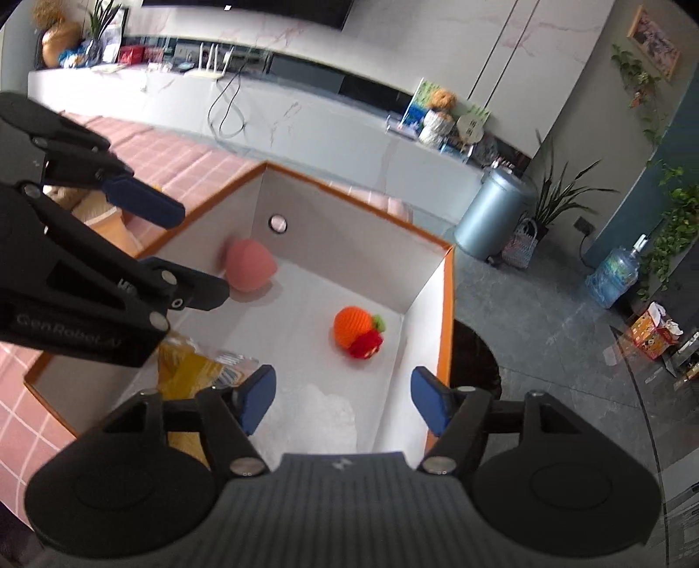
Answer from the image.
Reading the picture upward from its lower edge, which comes last, the yellow packet at (192, 372) or the pink soft ball?
The pink soft ball.
From the camera's view, a person staring at the orange crocheted fruit at (356, 332) hears 'look at the yellow packet at (192, 372)'. Which way do they turn, left or right?
Left.
If both were the same real size, which would look smaller in the photo: the pink soft ball or the yellow packet at (192, 372)?
The pink soft ball.
With only the camera's flash lighting them and equally reflective surfaces, which should I tell someone will look dimmer, the yellow packet at (192, 372) or the pink soft ball?
The pink soft ball.
To switch this shot from landscape to portrait, suppose you rotate it a quarter turn to the left, counterclockwise. Would the orange crocheted fruit at (356, 332) then sit below or above the yellow packet at (192, 372)?
Above.
If the image is revealed gradually from the bottom up, which of the pink soft ball or the yellow packet at (192, 372) appears first?
The yellow packet.
